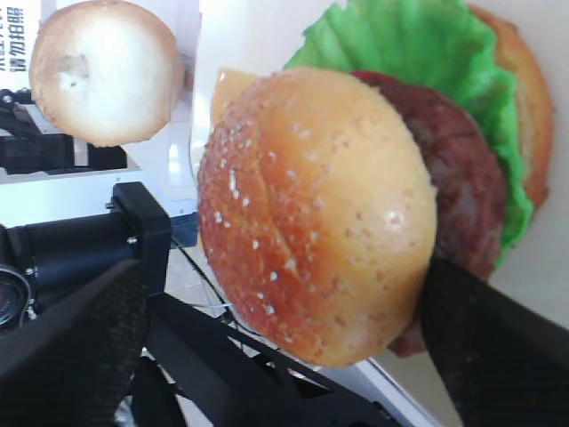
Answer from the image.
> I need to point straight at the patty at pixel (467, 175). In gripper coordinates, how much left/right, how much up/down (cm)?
It's 5.0 cm right and 3.0 cm up in the gripper's frame.
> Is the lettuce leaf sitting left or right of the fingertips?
Right, as far as I can tell.
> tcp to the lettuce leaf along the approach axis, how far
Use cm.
Around 4.3 cm to go.
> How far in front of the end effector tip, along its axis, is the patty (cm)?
About 1.0 cm along the axis.
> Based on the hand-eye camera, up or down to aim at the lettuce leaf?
The gripper should go up.
